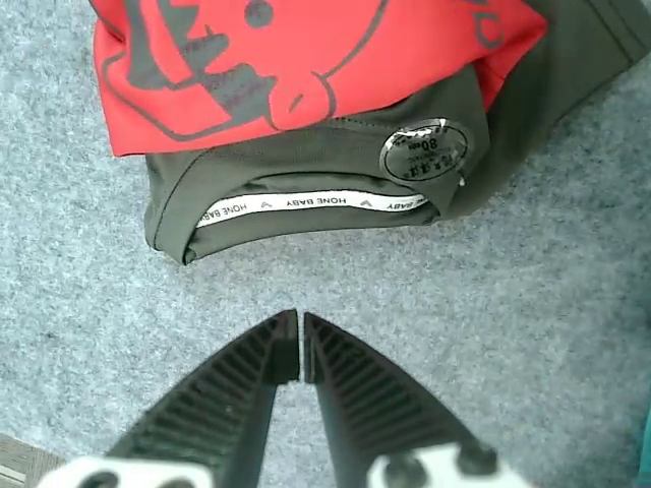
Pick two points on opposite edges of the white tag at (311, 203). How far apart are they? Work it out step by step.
Real size: about 9.5 cm
Edge pixels: (206, 212), (421, 195)
Size in the image = sqrt((421 - 206)^2 + (212 - 195)^2) = 216 px
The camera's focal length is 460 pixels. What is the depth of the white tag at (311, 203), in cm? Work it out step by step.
Distance = focal length * real size / size in the image = 460 * 9.5 / 216 = 20.2 cm
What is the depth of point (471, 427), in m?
0.24
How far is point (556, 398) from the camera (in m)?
0.24
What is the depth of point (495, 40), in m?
0.16
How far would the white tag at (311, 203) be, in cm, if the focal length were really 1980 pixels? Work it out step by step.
Distance = focal length * real size / size in the image = 1980 * 9.5 / 216 = 87.1 cm
